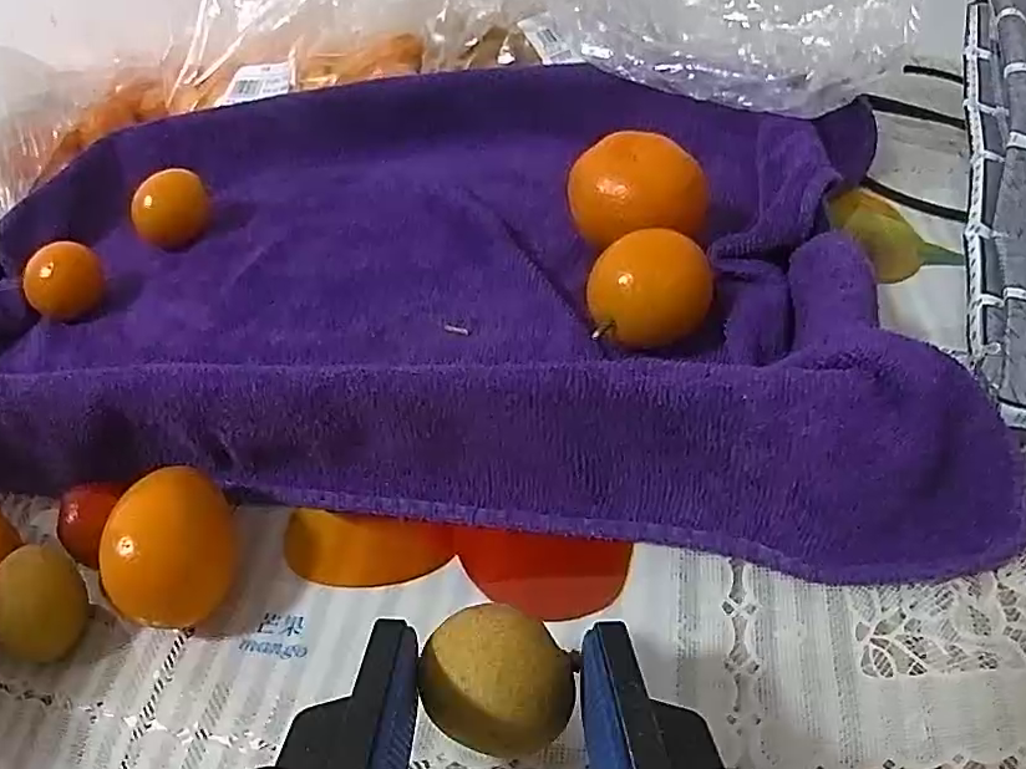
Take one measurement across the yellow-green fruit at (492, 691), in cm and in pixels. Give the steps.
Physical size ~ 2.2 cm
Edge pixels: (466, 745), (530, 617)
Size in the image = sqrt((530 - 466)**2 + (745 - 617)**2) = 143 px
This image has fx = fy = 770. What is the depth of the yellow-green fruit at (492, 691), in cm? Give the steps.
Distance = focal length * physical size / size in the image = 770 * 2.2 / 143 = 11.8 cm
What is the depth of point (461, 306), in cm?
22.9
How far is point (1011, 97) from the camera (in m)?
0.209
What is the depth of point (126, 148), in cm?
34.2
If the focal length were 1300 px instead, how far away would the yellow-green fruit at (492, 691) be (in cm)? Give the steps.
Distance = focal length * physical size / size in the image = 1300 * 2.2 / 143 = 20.0 cm
